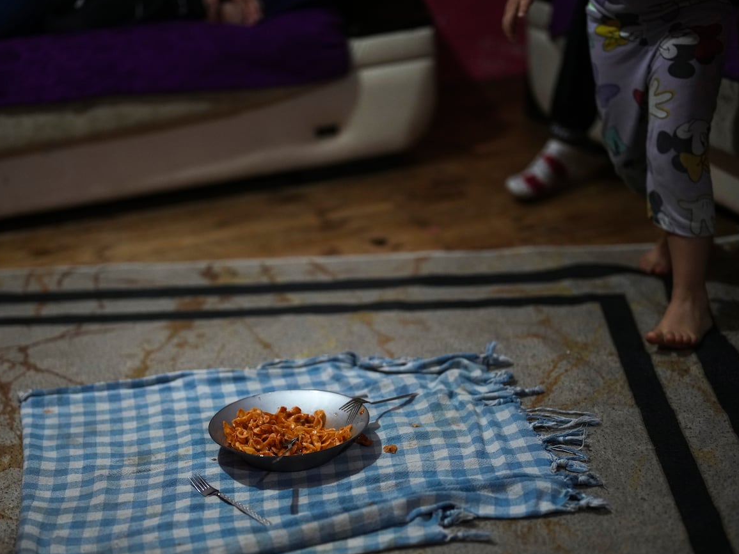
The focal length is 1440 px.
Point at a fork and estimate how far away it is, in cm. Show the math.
Pixel: (222, 497)
Edge pixels: (191, 478), (270, 525)
Size in the image = sqrt((270 - 191)**2 + (525 - 478)**2) = 92 px
True size ~ 13.8 cm
Depth = focal length * true size / size in the image = 1440 * 13.8 / 92 = 216.0 cm
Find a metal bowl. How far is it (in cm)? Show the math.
Pixel: (304, 405)
Edge pixels: (208, 432), (370, 419)
Size in the image = sqrt((370 - 208)**2 + (432 - 419)**2) = 163 px
True size ~ 25.6 cm
Depth = focal length * true size / size in the image = 1440 * 25.6 / 163 = 226.2 cm
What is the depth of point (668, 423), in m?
2.275
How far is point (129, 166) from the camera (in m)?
3.189
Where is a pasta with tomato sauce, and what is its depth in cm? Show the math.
Pixel: (282, 432)
Edge pixels: (222, 430), (352, 432)
Size in the image = sqrt((352 - 222)**2 + (432 - 430)**2) = 130 px
True size ~ 19.7 cm
Depth = focal length * true size / size in the image = 1440 * 19.7 / 130 = 218.2 cm
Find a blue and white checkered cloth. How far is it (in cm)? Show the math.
Pixel: (313, 512)
Edge pixels: (26, 495), (579, 442)
Size in the image = sqrt((579 - 26)**2 + (495 - 442)**2) = 556 px
True size ~ 84.3 cm
Depth = focal length * true size / size in the image = 1440 * 84.3 / 556 = 218.3 cm
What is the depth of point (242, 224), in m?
3.178
